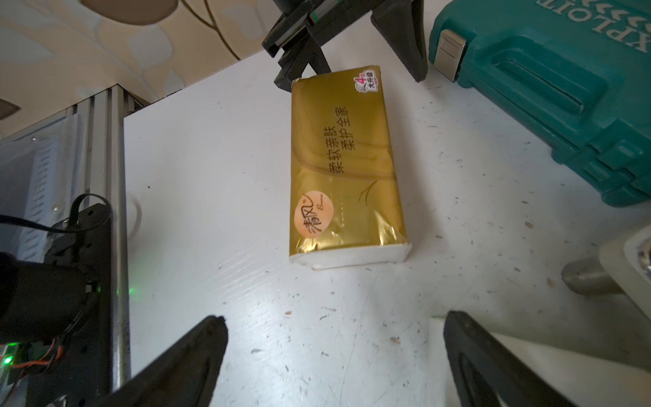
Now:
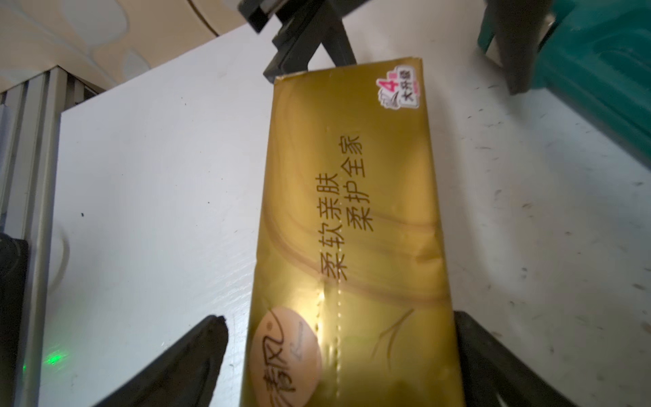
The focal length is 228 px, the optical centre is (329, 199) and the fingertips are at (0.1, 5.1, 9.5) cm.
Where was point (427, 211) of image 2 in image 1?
[384, 139]
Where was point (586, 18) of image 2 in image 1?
[482, 42]
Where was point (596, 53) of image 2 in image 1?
[494, 62]
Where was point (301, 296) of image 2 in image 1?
[320, 183]
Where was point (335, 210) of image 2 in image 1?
[335, 143]
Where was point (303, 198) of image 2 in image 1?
[317, 140]
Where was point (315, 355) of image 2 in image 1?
[330, 206]
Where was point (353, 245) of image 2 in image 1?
[345, 157]
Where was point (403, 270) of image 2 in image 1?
[372, 165]
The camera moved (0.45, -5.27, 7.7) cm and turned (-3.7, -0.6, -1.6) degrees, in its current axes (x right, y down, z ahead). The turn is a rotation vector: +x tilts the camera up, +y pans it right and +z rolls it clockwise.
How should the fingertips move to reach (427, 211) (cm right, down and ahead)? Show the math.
In image 1: (384, 139)
Lens distortion: small, but non-square pixels can throw off triangulation
Depth by eye ≈ 8.1 cm
Right of the camera = (x − centre x) × depth / focal length = (427 − 329) × 8.1 / 228 = 3.5 cm
Down from the camera = (y − centre y) × depth / focal length = (211 − 199) × 8.1 / 228 = 0.4 cm
Offset = (right, down, depth) − fingertips = (3.5, 0.4, 8.1) − (0.1, 5.1, 9.5) = (3.4, -4.7, -1.4) cm
Between the fingers? no
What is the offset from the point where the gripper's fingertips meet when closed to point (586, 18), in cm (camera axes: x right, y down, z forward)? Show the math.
In image 1: (482, 42)
Lens distortion: small
Corrected for the turn = (482, 42) rotated by (3.7, 0.6, 1.6) degrees = (498, 23)
Parallax in x = 498 − 586 = -88 px
Pixels from centre = 498 − 329 = 169 px
Depth = (focal length × move right − pixels from centre × move ahead) / parallax = (228 × 0.45 − 169 × 7.7) / (-88) = (102.6 − 1301.3) / (-88) = -1198.7 / (-88) = 13.6 cm
Right of the camera ≈ 15.4 cm
Down from the camera ≈ -10.1 cm
Offset = (right, down, depth) − fingertips = (15.4, -10.1, 13.6) − (0.1, 5.1, 9.5) = (15.3, -15.2, 4.1) cm
Between the fingers? no
